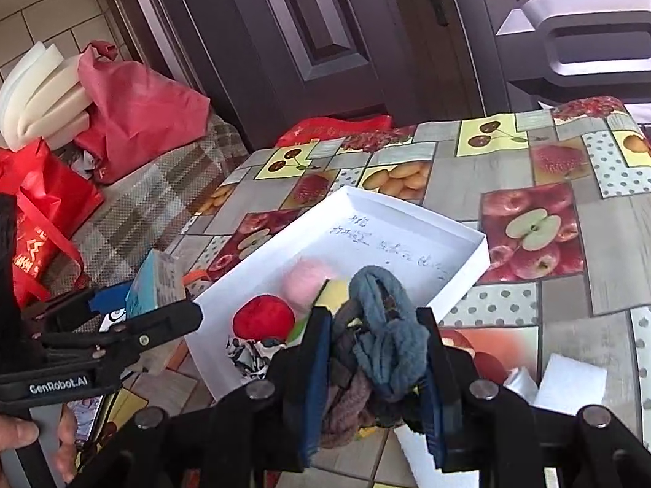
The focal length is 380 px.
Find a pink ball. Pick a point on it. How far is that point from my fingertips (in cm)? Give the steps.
Where the fingertips would meet: pixel (375, 323), depth ≈ 12.9 cm
Pink ball: pixel (305, 280), depth ≈ 40.0 cm
Ahead = object depth - fingertip depth = 40.0 - 12.9 = 27.1 cm
Right of the fingertips ≈ -7.3 cm
Down from the fingertips ≈ 2.9 cm
Straight-line distance = √(ahead² + right² + down²) = √(27.1² + (-7.3)² + 2.9²) = 28.2 cm
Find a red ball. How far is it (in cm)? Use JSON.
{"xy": [268, 315], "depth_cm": 36.8}
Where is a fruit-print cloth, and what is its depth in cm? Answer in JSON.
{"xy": [602, 274], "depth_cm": 31.3}
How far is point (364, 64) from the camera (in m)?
0.920
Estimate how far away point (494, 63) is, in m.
0.803
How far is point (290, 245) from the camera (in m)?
0.512
